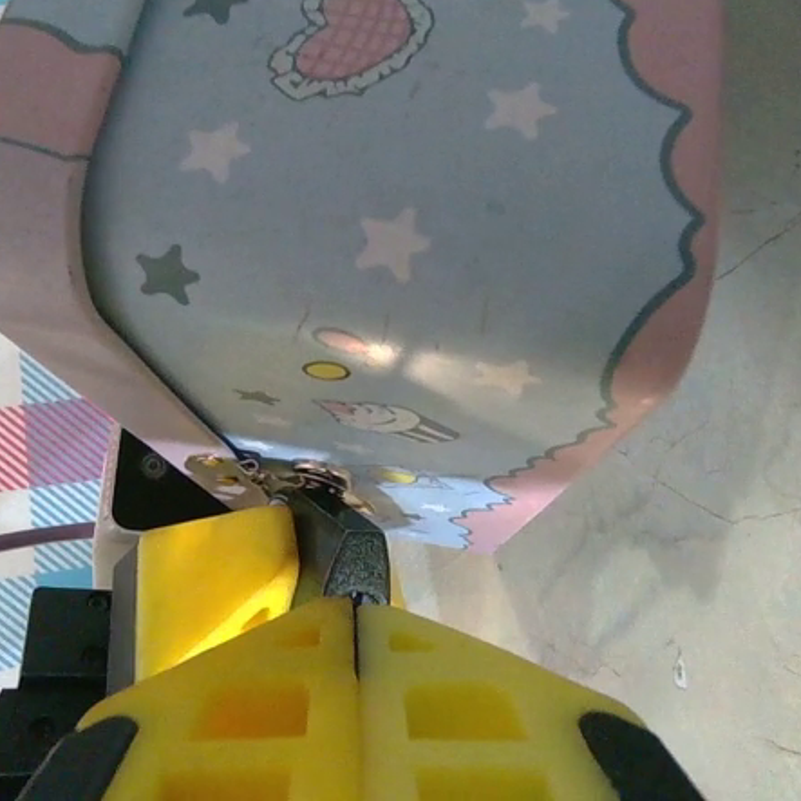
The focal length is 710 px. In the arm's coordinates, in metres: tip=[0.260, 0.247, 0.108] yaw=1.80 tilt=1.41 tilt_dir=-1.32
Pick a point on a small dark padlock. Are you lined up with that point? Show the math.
Small dark padlock: at (357, 554)
Going straight down, the gripper lands: right of the image
Gap right in the image ≈ -0.025 m
Gap up in the image ≈ -0.009 m
Image right, in the arm's axes = (cos(yaw), sin(yaw)) = (cos(1.80), sin(1.80)) = (-0.227, 0.974)
Image up, in the arm's axes = (-sin(yaw), cos(yaw)) = (-0.974, -0.227)
Move = gap right × image right + gap up × image up = -0.025 × (-0.227, 0.974) + (-0.009) × (-0.974, -0.227) = (0.014, -0.022) m
Target = tip + move = (0.260, 0.247) + (0.014, -0.022) = (0.274, 0.225) m
Distance to move = √(0.014² + (-0.022)²) = 0.026 m
Lined up (within 0.02 m)? 0.026 ≥ 0.02, so no
